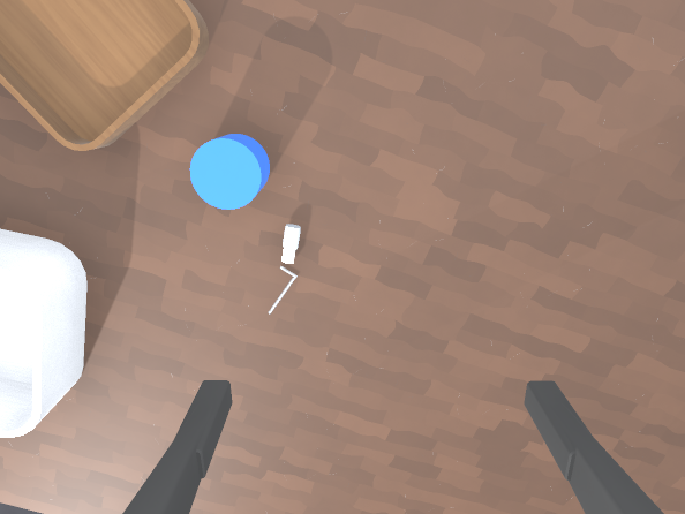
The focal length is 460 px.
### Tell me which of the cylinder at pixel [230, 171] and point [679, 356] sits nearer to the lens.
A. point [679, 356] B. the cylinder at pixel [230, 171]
B.

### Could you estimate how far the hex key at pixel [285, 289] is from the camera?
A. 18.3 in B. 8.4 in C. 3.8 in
A.

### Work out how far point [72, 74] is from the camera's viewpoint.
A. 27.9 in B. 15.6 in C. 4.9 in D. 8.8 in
B.

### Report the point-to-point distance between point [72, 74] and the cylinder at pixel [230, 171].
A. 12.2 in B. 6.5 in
B.

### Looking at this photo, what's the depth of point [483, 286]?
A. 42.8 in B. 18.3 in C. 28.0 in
B.

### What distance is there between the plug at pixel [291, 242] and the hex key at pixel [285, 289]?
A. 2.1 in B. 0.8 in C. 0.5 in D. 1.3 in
A.

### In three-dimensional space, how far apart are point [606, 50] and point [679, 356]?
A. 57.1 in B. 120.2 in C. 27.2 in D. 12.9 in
D.

